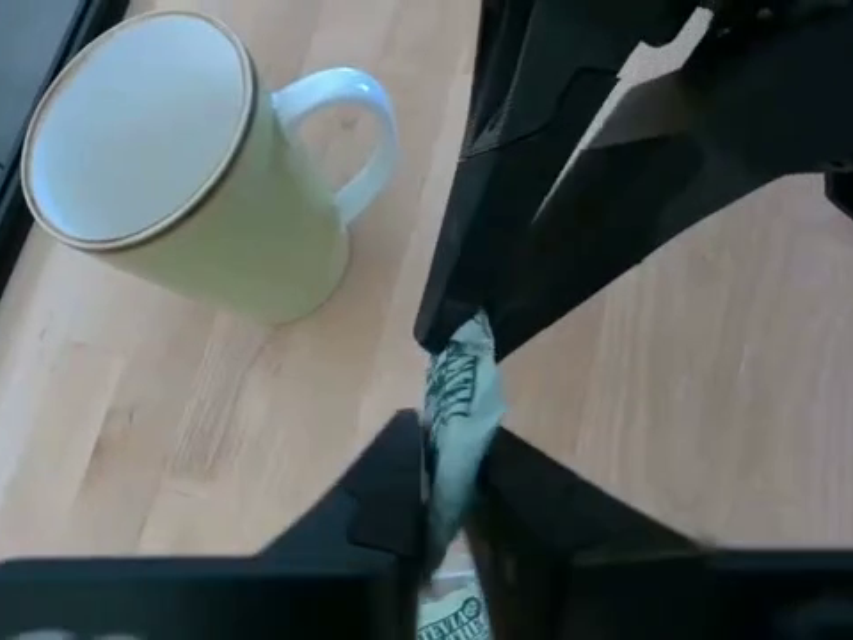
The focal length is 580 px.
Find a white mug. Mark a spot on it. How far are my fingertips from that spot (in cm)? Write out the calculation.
Where the fingertips would meet: pixel (433, 426), depth ≈ 11.0 cm
White mug: pixel (169, 169), depth ≈ 18.3 cm
Forward = object depth − fingertip depth = 18.3 − 11.0 = 7.3 cm
Right of the fingertips ≈ -7.7 cm
Down from the fingertips ≈ -6.9 cm
Distance = √(forward² + right² + down²) = √(7.3² + (-7.7)² + (-6.9)²) = 12.7 cm
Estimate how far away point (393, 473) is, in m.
0.08
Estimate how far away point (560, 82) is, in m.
0.08
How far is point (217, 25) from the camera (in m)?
0.20
